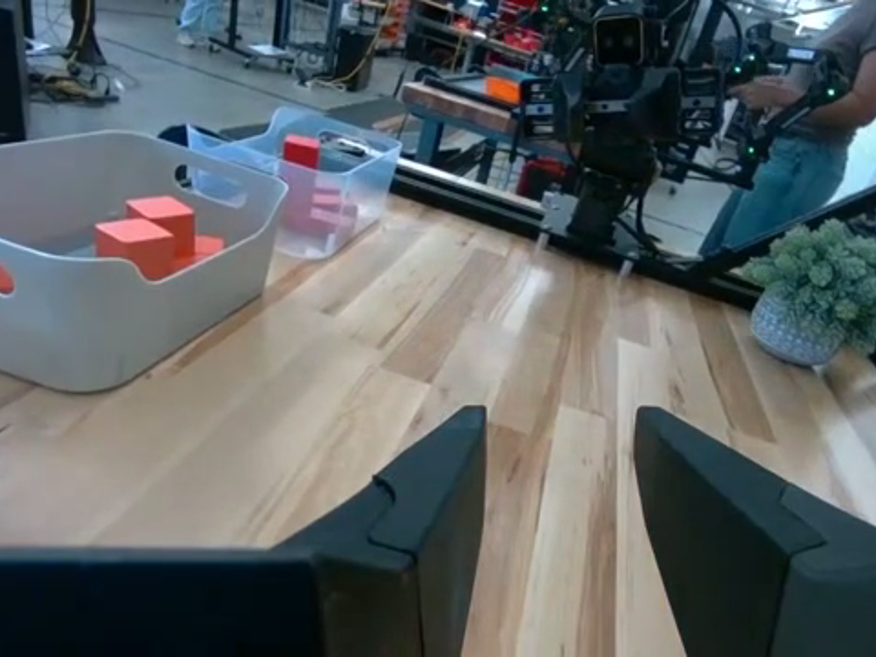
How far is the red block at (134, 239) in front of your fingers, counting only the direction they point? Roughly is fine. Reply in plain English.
For the fingertips to be even with the red block at (134, 239), the arm must advance 228 mm.
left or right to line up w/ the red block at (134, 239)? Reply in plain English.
To grasp the red block at (134, 239), the jaws have to slide left.
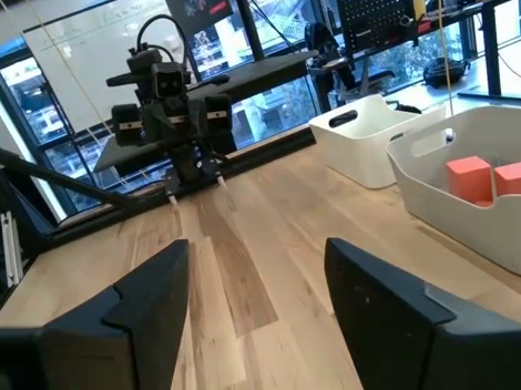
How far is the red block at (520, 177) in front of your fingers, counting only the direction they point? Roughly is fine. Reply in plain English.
For the fingertips to be even with the red block at (520, 177), the arm must advance 191 mm.
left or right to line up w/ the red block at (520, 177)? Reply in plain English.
To grasp the red block at (520, 177), the jaws have to slide right.
